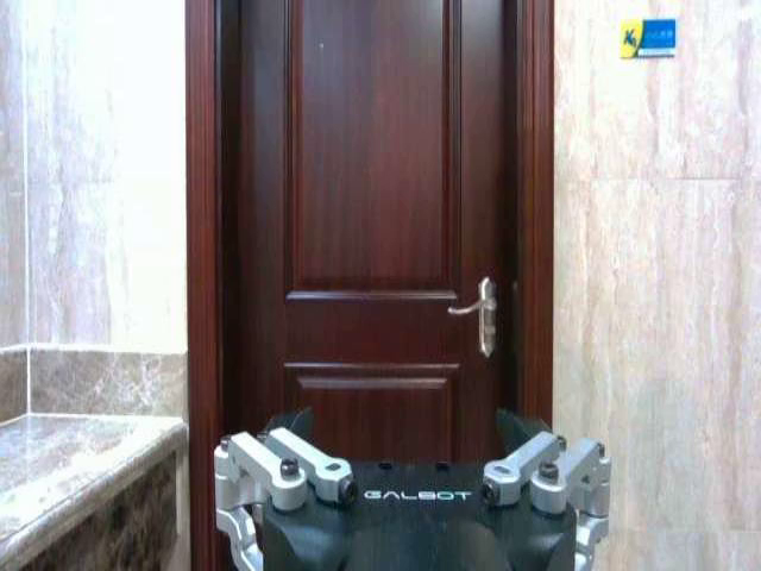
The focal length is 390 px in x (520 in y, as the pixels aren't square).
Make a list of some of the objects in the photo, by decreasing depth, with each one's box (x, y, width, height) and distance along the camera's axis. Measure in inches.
brown wooden door: [221, 0, 295, 460], 38.8 in
blue yellow wall sign: [621, 19, 56, 39], 34.3 in

